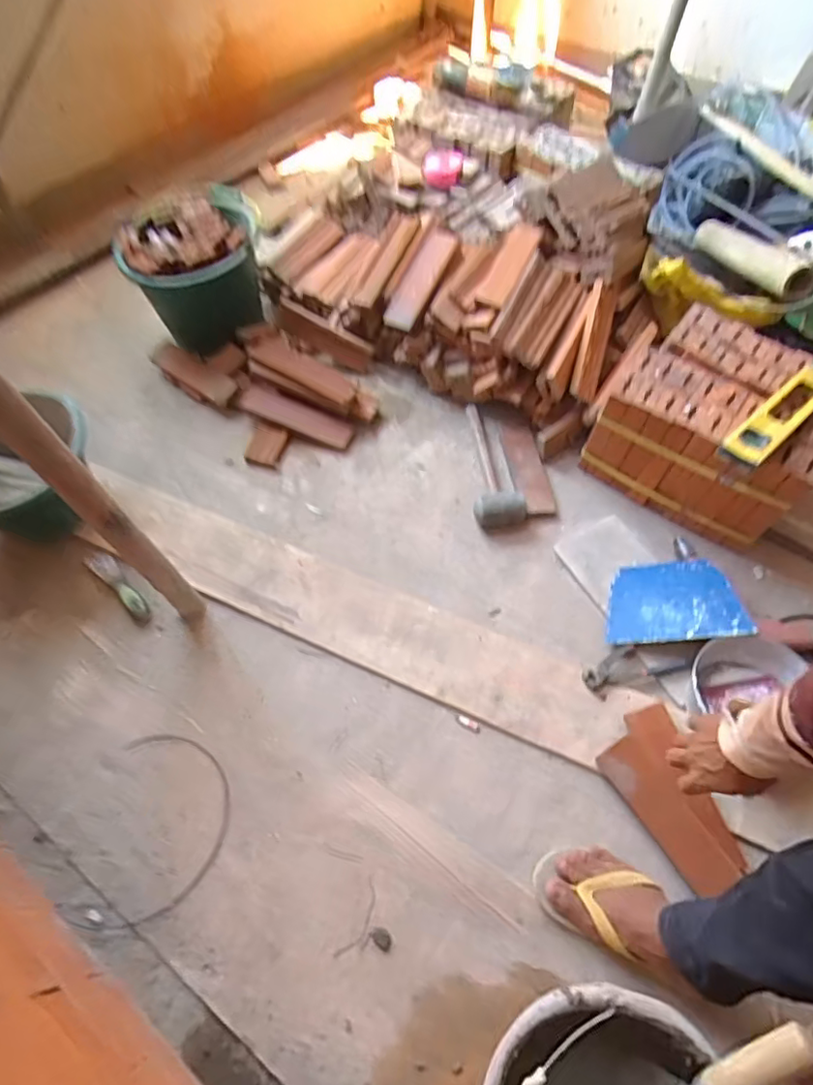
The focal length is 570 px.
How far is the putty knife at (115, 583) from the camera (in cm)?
100.7
